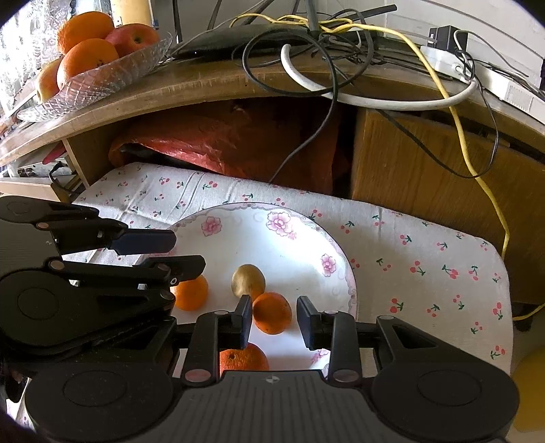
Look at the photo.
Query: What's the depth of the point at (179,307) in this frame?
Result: I'd estimate 19.0 cm.
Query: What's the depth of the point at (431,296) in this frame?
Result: I'd estimate 18.8 cm.
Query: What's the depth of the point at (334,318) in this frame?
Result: I'd estimate 9.3 cm.
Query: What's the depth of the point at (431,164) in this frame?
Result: I'd estimate 19.6 cm.
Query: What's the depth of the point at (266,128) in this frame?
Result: I'd estimate 32.6 cm.
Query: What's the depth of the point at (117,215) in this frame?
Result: I'd estimate 28.8 cm.
